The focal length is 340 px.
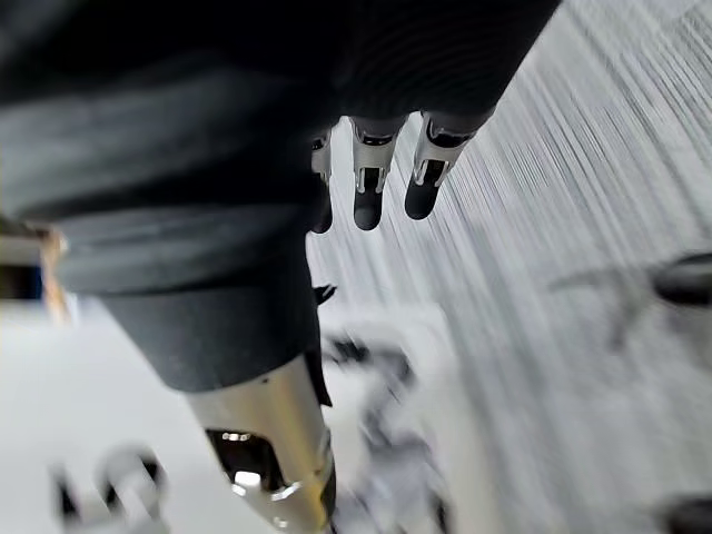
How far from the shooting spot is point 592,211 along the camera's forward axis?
1.654 feet

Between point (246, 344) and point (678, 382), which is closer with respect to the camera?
point (246, 344)

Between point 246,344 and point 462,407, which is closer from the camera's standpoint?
point 246,344

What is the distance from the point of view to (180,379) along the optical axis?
0.077 metres

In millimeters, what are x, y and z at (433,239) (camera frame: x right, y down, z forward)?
(174, -79, 683)

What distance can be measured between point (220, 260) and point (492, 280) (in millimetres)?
614

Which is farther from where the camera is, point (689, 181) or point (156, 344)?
point (689, 181)

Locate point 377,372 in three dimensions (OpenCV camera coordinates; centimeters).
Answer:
(4.8, 14.8, 53.3)

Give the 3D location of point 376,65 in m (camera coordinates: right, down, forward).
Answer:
(0.006, -0.042, 0.067)

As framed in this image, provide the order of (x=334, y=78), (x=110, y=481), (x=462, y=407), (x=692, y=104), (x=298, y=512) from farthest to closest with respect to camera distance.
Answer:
1. (x=462, y=407)
2. (x=692, y=104)
3. (x=110, y=481)
4. (x=298, y=512)
5. (x=334, y=78)

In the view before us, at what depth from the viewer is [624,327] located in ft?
1.583

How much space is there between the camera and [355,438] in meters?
0.455

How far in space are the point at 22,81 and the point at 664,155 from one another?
63.3 cm

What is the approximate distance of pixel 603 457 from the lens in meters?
0.500

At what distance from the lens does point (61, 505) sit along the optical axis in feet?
0.777

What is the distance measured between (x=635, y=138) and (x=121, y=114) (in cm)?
62.8

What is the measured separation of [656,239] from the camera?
45.5 centimetres

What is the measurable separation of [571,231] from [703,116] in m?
0.202

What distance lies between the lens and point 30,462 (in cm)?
23.2

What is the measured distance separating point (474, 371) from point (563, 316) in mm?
177

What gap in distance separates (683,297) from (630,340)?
0.279ft

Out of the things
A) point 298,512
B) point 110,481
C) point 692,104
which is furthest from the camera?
point 692,104

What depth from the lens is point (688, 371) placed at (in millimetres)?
437
